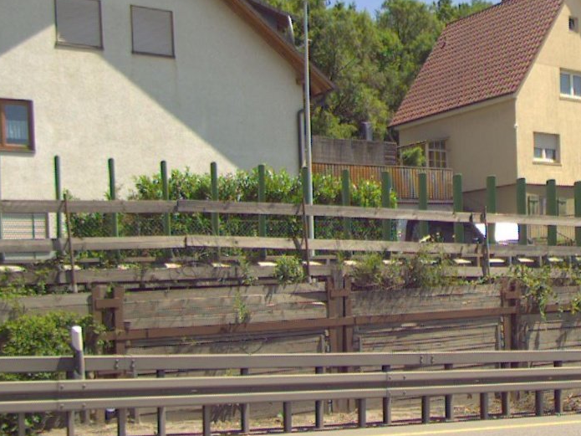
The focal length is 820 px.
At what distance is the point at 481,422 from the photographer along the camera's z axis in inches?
393

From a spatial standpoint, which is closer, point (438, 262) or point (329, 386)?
point (329, 386)

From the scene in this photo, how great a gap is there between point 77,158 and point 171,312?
13.4 meters

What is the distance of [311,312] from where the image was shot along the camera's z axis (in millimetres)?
11067

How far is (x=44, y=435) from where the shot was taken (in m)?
9.14

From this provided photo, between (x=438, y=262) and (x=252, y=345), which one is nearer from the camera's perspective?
(x=252, y=345)

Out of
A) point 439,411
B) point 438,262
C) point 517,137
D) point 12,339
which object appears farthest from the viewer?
point 517,137

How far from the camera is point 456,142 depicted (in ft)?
116

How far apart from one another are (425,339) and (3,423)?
18.8ft

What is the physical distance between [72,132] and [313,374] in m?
14.7

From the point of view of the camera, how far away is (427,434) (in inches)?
366

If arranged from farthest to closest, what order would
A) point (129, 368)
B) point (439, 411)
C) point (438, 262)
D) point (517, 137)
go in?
point (517, 137)
point (438, 262)
point (439, 411)
point (129, 368)

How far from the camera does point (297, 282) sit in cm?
1107

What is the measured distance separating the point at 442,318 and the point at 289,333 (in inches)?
97.4

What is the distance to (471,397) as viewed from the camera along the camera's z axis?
1194cm

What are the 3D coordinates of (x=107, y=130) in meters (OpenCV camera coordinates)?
(-4.90, -2.23, 23.28)

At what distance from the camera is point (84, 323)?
9.91 metres

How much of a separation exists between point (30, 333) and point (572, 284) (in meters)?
8.42

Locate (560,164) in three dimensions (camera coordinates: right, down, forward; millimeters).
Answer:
(11361, -2172, 34019)

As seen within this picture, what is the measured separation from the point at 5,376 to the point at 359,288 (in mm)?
4660

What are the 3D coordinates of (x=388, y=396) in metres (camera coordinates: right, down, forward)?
(1.40, 2.43, 11.49)

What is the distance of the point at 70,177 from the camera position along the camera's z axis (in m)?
22.7

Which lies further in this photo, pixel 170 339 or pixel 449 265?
pixel 449 265
